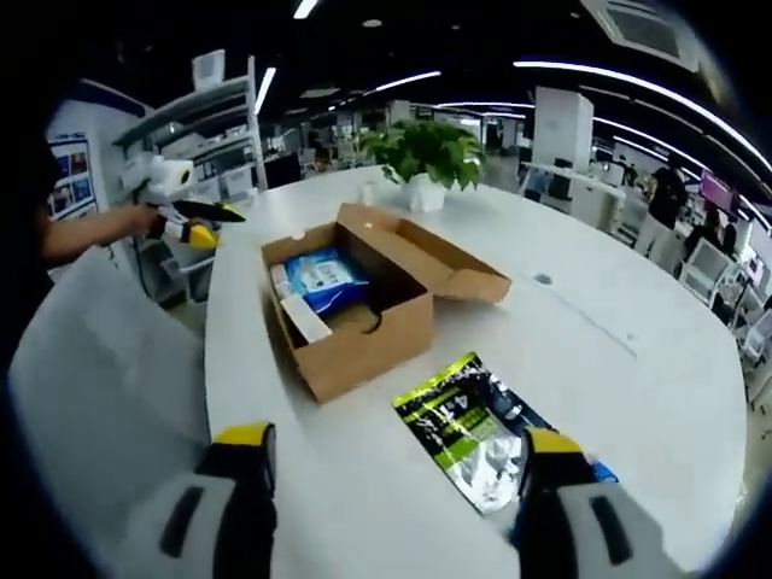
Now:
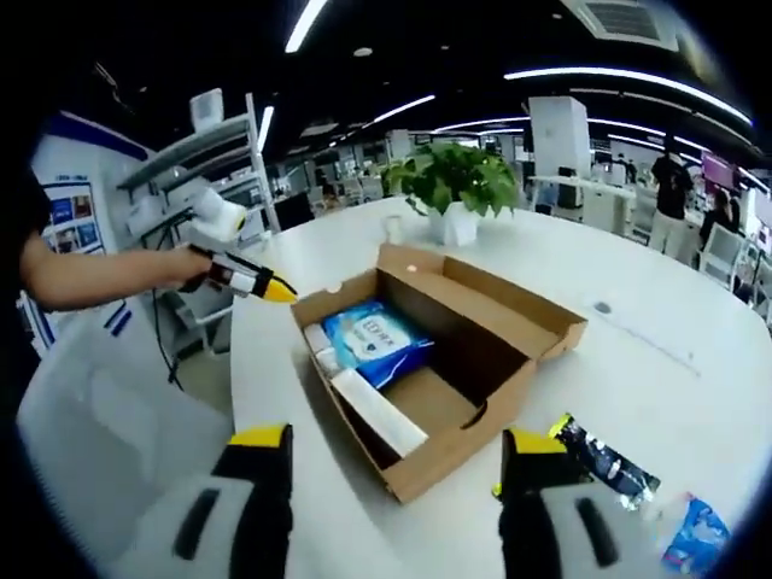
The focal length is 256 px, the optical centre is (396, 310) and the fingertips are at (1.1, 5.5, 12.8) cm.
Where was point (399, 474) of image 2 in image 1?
[308, 360]
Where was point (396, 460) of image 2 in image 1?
[304, 344]
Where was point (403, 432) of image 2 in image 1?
[320, 334]
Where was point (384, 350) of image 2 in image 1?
[328, 285]
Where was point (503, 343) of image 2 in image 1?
[412, 279]
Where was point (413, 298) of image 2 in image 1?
[359, 247]
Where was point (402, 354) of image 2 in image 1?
[341, 288]
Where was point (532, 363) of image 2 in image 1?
[428, 294]
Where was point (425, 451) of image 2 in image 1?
[329, 343]
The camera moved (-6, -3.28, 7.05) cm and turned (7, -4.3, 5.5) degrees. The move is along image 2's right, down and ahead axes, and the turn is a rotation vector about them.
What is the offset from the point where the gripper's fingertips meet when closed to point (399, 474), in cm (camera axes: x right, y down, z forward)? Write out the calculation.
In image 1: (308, 360)
Lens distortion: too large to triangulate
Depth by eye ≈ 14.3 cm
Right of the camera ≈ 0.2 cm
Down from the camera ≈ 10.8 cm
From the fingertips = (right, down, depth) - fingertips = (0.2, 10.8, 14.3) - (1.1, 5.5, 12.8) = (-0.9, 5.3, 1.5) cm
Between the fingers? no
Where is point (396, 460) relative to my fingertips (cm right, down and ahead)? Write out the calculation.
In image 1: (304, 344)
Lens distortion: too large to triangulate
Depth by eye ≈ 17.8 cm
Right of the camera ≈ -0.1 cm
Down from the camera ≈ 11.9 cm
From the fingertips = (right, down, depth) - fingertips = (-0.1, 11.9, 17.8) - (1.1, 5.5, 12.8) = (-1.2, 6.4, 5.0) cm
Between the fingers? no
